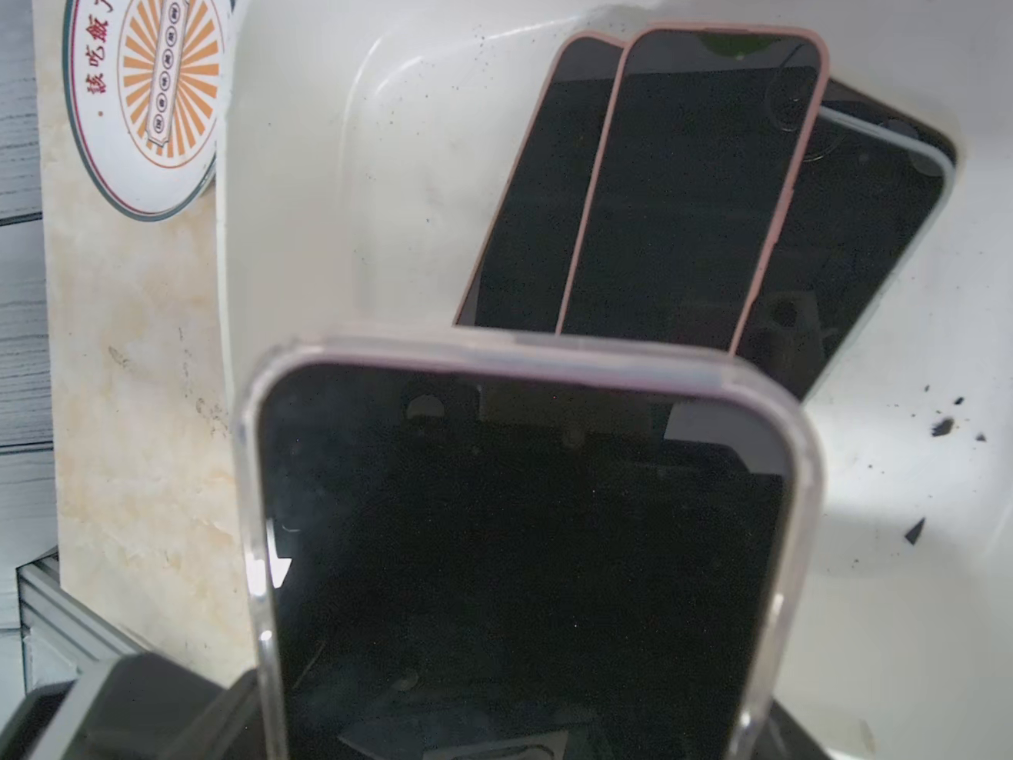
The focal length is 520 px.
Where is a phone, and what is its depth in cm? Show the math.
Location: (717, 95)
Edge pixels: (600, 160), (787, 207)
Apparent size = √((787 − 600)² + (207 − 160)²) = 193 px
Real size ≈ 7.0 cm
Distance from the camera = focal length × real size / apparent size = 520 × 7.0 / 193 = 18.9 cm
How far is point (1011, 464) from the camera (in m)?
0.192
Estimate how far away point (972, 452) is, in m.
0.196
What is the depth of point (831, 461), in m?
0.217
